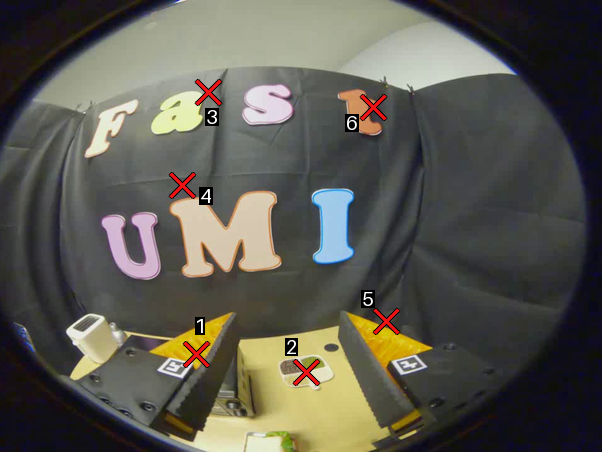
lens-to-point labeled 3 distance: 594 mm
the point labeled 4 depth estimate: 615 mm
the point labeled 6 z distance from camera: 747 mm
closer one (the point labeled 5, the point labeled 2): the point labeled 2
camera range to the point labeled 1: 75 mm
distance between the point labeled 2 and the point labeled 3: 1210 mm
